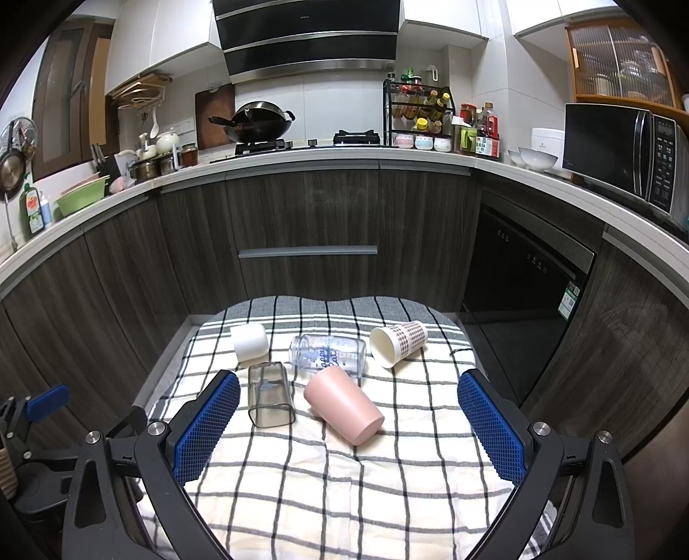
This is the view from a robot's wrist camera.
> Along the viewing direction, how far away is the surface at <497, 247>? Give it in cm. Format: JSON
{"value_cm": 80.9}
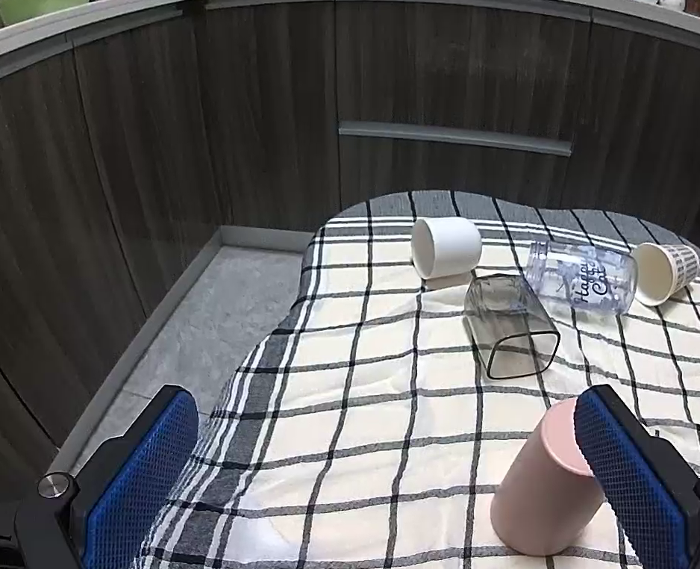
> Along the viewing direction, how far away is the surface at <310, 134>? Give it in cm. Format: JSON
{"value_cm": 115.8}
